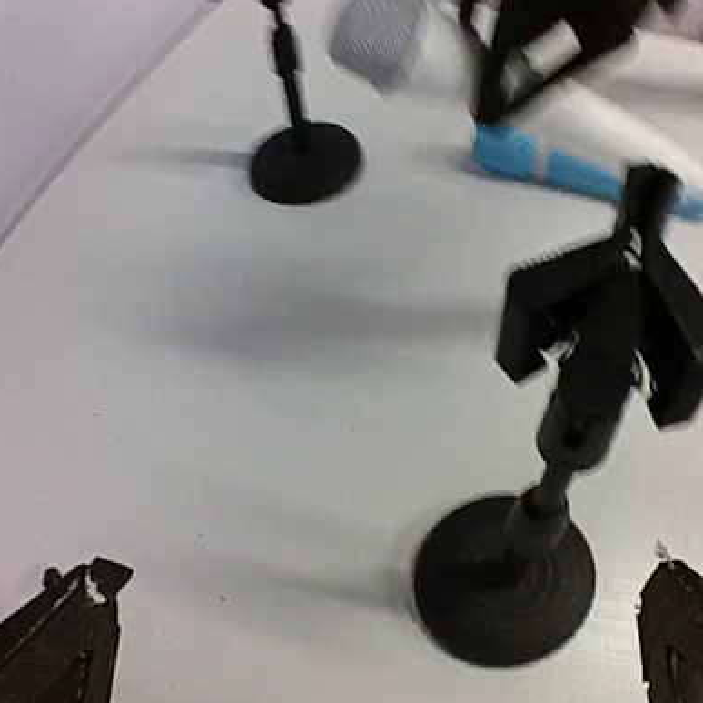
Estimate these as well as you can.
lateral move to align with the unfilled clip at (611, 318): right by 50 millimeters
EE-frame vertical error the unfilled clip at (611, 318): up by 28 millimeters
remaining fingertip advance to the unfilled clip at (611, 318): 51 millimeters
